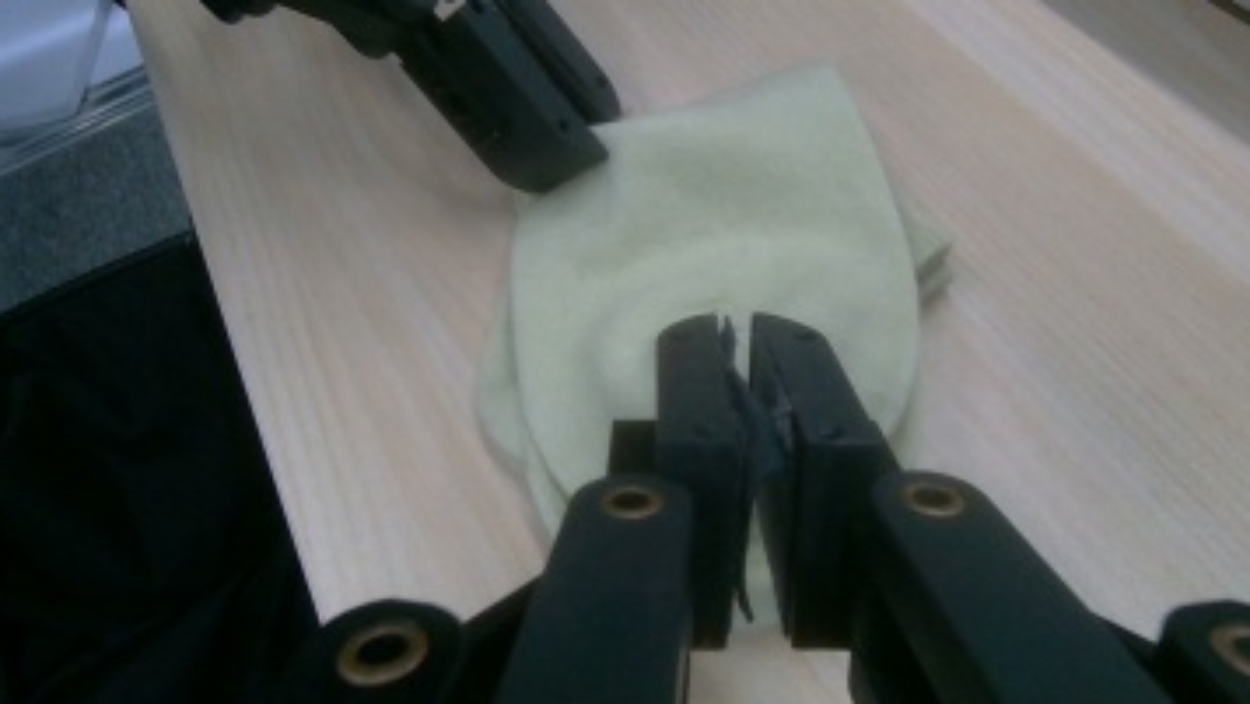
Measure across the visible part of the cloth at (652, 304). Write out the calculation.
Actual size ≈ 10.1 cm
Edge pixels: (487, 349), (936, 228)
Size in the image = √((936 − 487)² + (349 − 228)²) = 465 px
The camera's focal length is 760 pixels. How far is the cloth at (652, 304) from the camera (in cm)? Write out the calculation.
Distance from the camera = focal length × actual size ÷ size in the image = 760 × 10.1 ÷ 465 = 16.5 cm
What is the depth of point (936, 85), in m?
0.191
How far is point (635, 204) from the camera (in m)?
0.161
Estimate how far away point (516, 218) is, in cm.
17.3
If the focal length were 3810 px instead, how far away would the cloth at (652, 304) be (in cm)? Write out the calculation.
Distance from the camera = focal length × actual size ÷ size in the image = 3810 × 10.1 ÷ 465 = 82.8 cm
